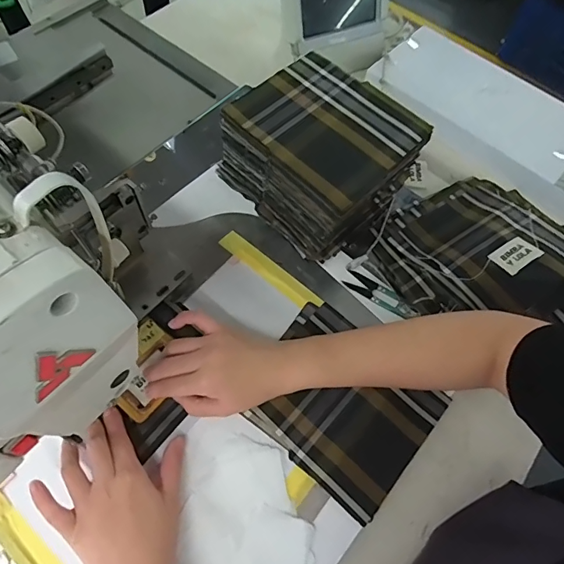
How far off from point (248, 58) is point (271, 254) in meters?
0.350

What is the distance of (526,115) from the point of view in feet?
2.121

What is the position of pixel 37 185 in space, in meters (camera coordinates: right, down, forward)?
(-0.122, -0.048, 0.213)

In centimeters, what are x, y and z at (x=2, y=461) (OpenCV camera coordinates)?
(-17.2, 11.0, 26.2)

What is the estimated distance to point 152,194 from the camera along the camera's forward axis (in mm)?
522

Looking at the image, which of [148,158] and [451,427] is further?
[148,158]

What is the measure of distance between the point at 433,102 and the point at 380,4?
19.4 centimetres

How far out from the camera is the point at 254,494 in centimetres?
39.0

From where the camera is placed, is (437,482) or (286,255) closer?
(437,482)

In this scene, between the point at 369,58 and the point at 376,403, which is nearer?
the point at 376,403

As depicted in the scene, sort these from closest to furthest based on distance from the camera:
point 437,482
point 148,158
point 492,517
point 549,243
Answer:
point 492,517, point 437,482, point 549,243, point 148,158

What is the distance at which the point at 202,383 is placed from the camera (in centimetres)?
38.6

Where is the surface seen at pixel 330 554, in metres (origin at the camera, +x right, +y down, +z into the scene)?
(0.042, 0.239, 0.375)

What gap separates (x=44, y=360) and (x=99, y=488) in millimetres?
183

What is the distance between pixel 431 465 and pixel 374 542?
3.60 inches

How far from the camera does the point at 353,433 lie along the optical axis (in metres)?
0.418

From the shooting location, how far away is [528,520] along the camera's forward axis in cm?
27.6

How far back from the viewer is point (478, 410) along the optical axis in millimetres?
439

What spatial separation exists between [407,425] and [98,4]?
79.9cm

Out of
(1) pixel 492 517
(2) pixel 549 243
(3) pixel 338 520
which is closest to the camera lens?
(1) pixel 492 517

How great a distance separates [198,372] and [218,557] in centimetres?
15.8

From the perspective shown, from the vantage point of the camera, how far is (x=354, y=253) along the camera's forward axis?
1.672 ft

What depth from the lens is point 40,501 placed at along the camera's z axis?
1.114 feet
